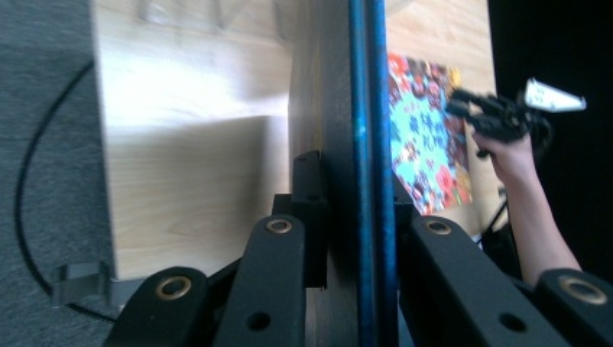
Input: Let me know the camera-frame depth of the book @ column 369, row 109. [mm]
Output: Approx. 71 mm
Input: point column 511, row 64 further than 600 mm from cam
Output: Yes
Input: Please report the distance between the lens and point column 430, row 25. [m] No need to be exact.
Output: Approx. 0.60 m
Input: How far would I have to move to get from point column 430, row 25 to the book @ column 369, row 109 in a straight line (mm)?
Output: Approx. 632 mm
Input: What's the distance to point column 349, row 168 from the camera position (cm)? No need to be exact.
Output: Approx. 7 cm
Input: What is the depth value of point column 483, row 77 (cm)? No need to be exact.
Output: Approx. 72 cm
